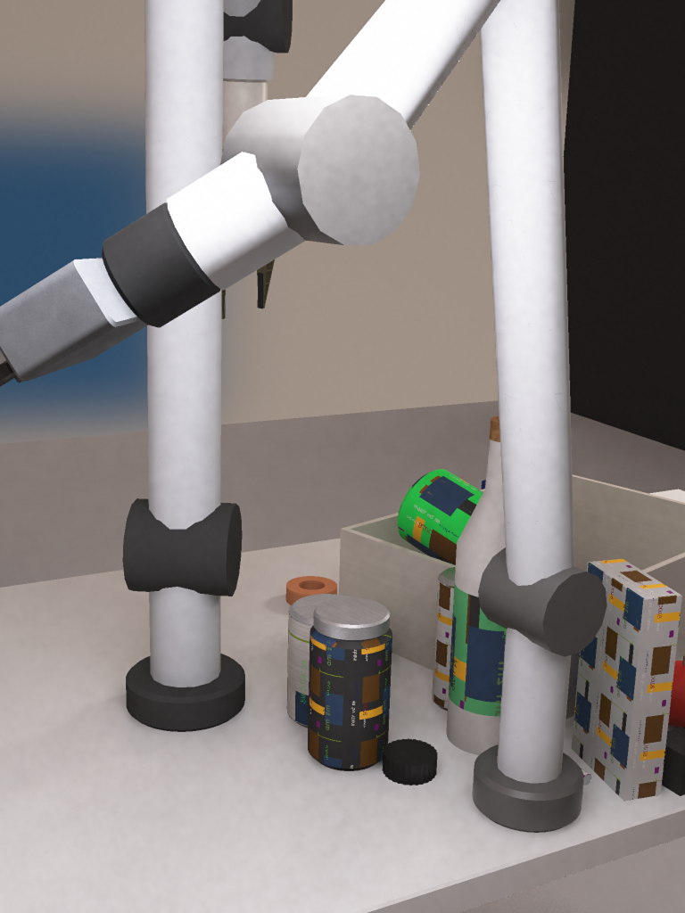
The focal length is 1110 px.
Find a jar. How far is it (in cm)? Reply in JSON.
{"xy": [349, 683], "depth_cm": 94.0}
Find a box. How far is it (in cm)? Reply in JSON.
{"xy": [628, 681], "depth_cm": 91.5}
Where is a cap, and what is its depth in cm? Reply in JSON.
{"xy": [409, 761], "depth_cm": 95.0}
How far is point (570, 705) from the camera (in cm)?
107.0
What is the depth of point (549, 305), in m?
0.778
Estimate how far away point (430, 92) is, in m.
0.584
